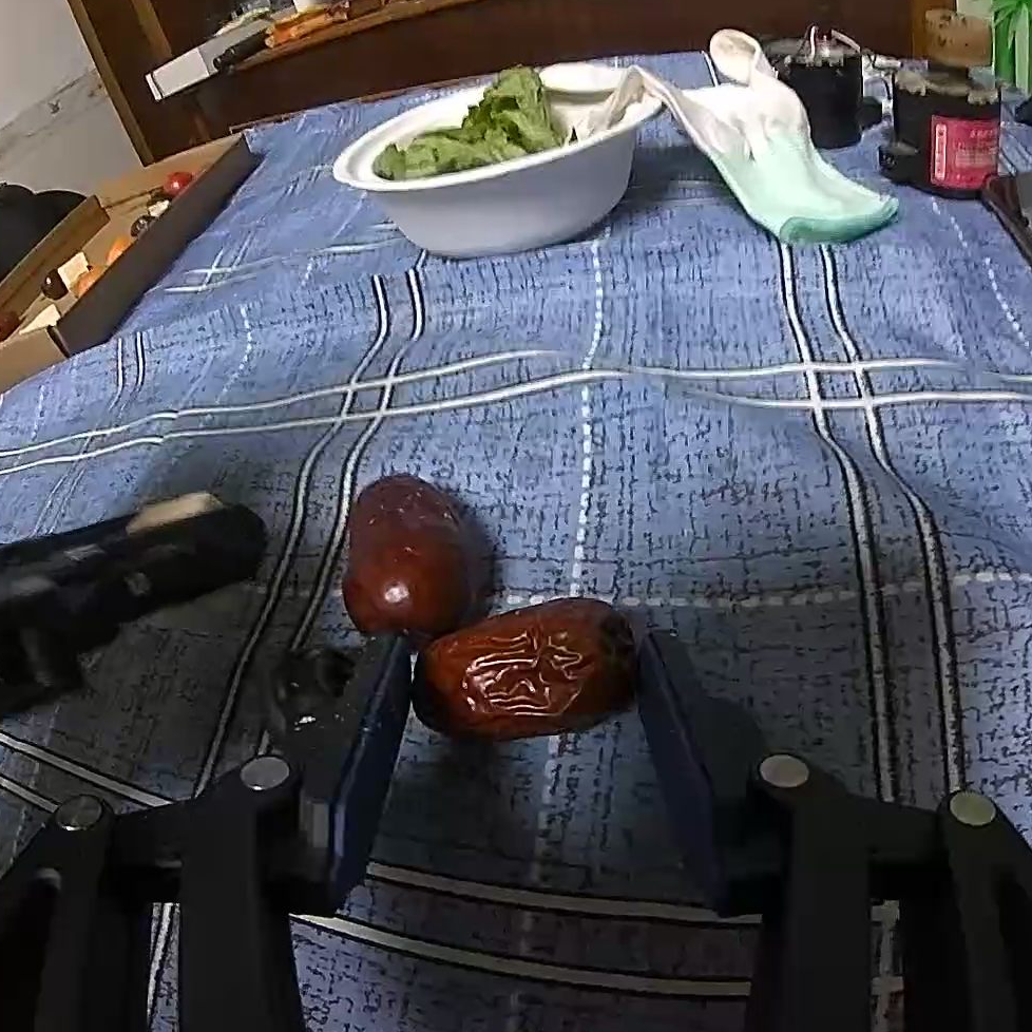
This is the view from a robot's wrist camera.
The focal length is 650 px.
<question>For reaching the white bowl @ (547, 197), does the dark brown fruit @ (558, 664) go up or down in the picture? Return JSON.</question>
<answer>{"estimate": "up"}</answer>
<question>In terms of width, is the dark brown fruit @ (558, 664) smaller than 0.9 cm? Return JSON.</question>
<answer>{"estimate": false}</answer>
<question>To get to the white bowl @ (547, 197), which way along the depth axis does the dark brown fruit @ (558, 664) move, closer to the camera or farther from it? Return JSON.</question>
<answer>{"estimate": "farther"}</answer>
